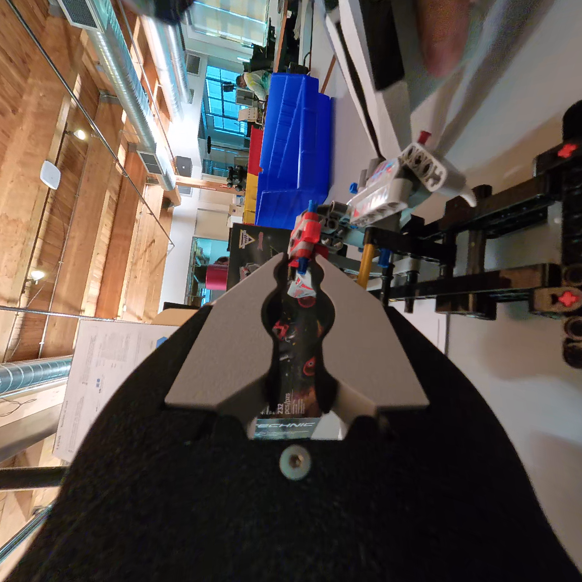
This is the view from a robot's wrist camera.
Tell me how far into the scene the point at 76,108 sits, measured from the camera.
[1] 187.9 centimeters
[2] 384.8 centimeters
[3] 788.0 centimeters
2
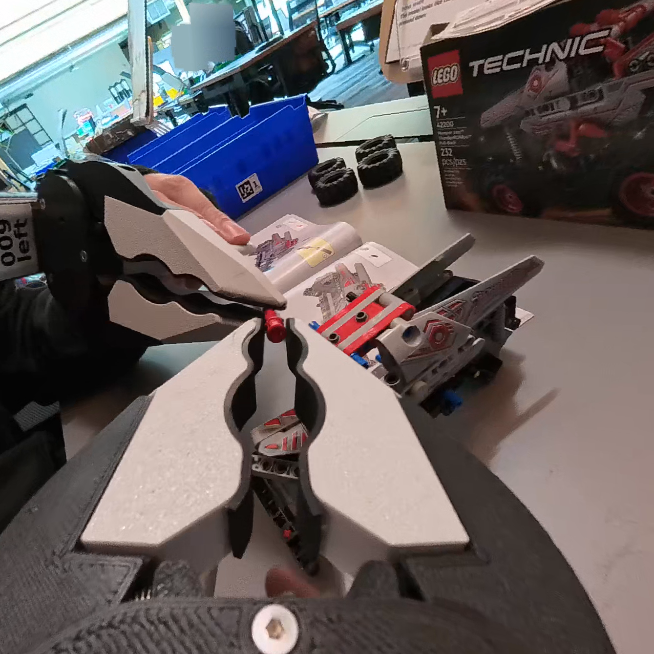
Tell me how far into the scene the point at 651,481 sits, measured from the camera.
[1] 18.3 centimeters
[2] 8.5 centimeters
1
